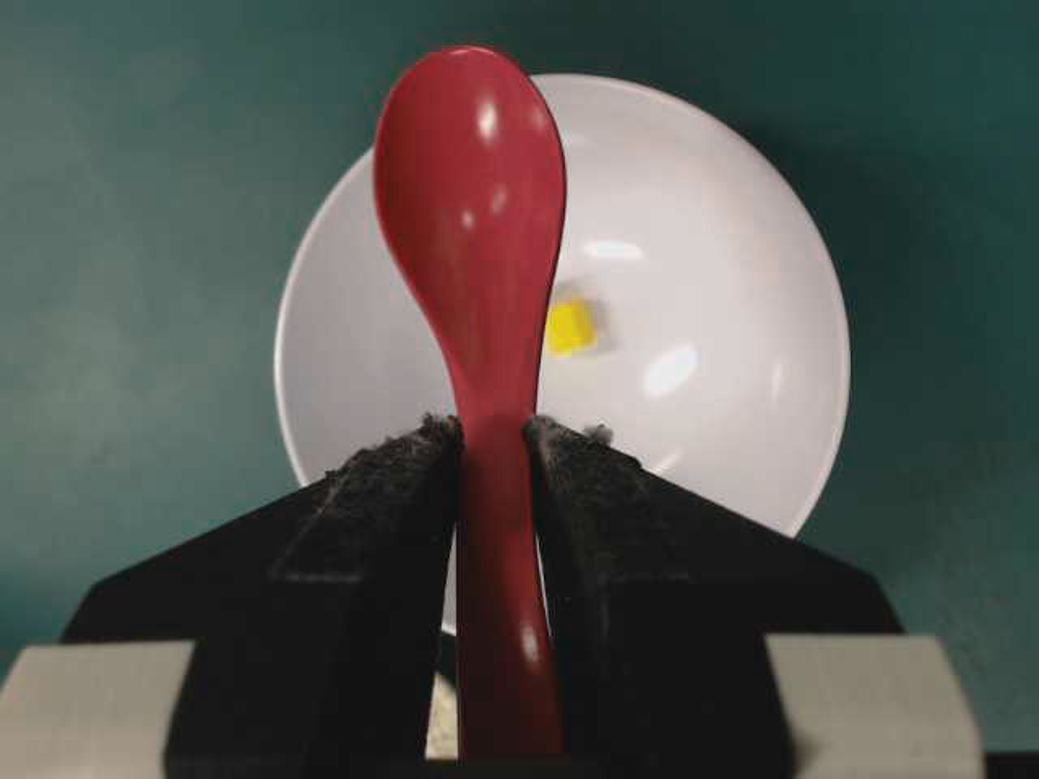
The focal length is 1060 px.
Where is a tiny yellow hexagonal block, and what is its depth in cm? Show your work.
Pixel: (569, 328)
Edges: (561, 302), (575, 350)
Size in pixels = sqrt((575 - 561)^2 + (350 - 302)^2) = 50 px
Physical size: about 1.6 cm
Distance from the camera = focal length * physical size / size in pixels = 1060 * 1.6 / 50 = 33.9 cm
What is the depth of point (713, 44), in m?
0.333
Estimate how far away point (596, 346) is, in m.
0.332
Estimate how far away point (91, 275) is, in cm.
38.5
